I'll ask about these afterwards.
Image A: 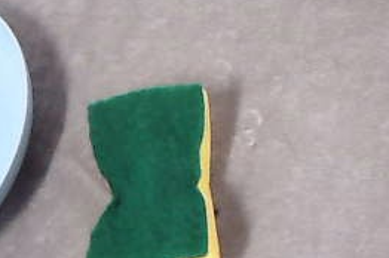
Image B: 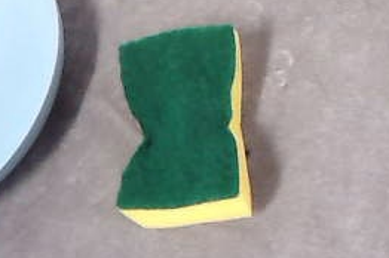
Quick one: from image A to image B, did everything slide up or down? up
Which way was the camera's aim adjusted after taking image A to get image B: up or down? down
